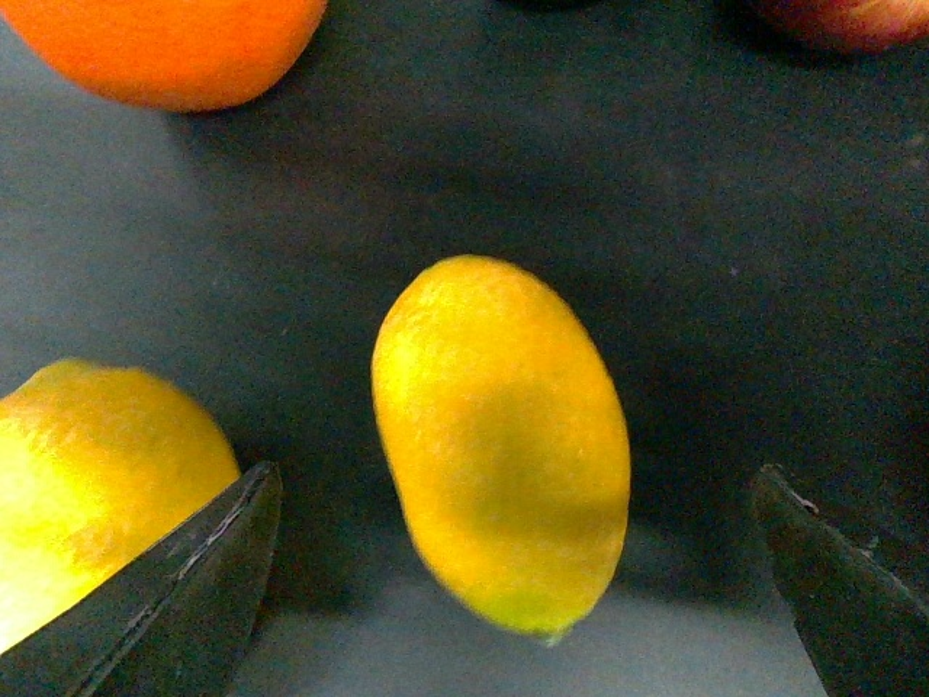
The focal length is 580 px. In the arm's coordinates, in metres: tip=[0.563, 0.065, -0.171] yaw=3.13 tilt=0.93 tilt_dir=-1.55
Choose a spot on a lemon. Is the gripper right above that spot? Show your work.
Lemon: at (501, 443)
Spot straight below the gripper: (508, 495)
Offset right in the picture ≈ -0.001 m
Offset up in the picture ≈ 0.010 m
Picture right, in the arm's axes = (cos(yaw), sin(yaw)) = (cos(3.13), sin(3.13)) = (-1.000, 0.012)
Picture up, in the arm's axes = (-sin(yaw), cos(yaw)) = (-0.012, -1.000)
Move = offset right × picture right + offset up × picture up = -0.001 × (-1.000, 0.012) + 0.010 × (-0.012, -1.000) = (0.001, -0.010) m
New position = tip + move = (0.563, 0.065) + (0.001, -0.010) = (0.564, 0.055) m
Length of the move = √(0.001² + (-0.010)²) = 0.010 m
Lined up (within 0.02 m)? 0.010 < 0.02, so yes
